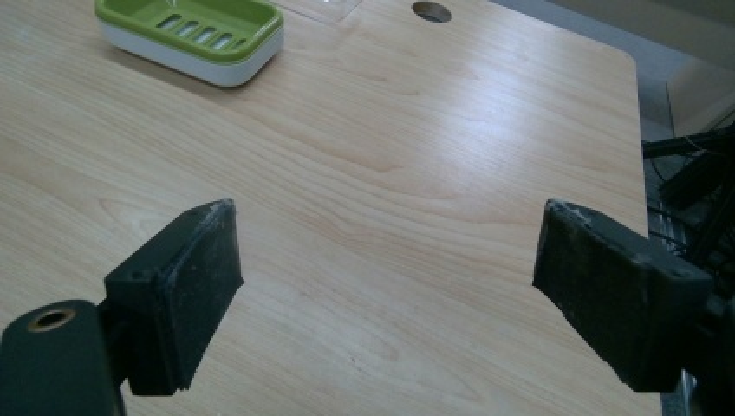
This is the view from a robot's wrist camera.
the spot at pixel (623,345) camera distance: 7 cm
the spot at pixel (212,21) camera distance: 34 cm
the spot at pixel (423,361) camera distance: 20 cm
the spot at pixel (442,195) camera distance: 28 cm
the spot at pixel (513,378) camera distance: 21 cm
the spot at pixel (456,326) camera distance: 22 cm
